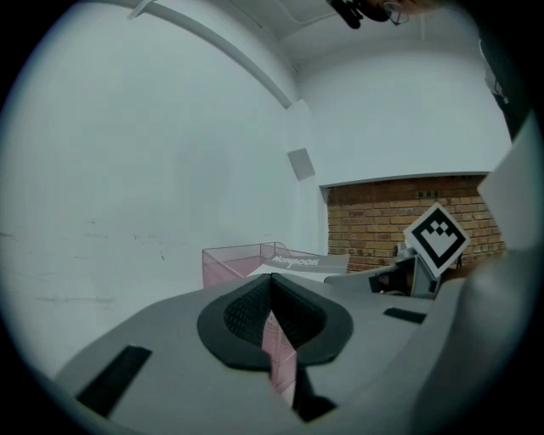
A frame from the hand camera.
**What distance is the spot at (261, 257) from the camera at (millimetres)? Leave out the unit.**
485

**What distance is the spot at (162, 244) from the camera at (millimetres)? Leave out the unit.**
290

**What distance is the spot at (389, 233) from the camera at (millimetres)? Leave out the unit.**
682

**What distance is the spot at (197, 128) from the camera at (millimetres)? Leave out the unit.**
365

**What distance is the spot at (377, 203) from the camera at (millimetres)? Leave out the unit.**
744

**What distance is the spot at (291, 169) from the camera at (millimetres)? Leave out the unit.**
869

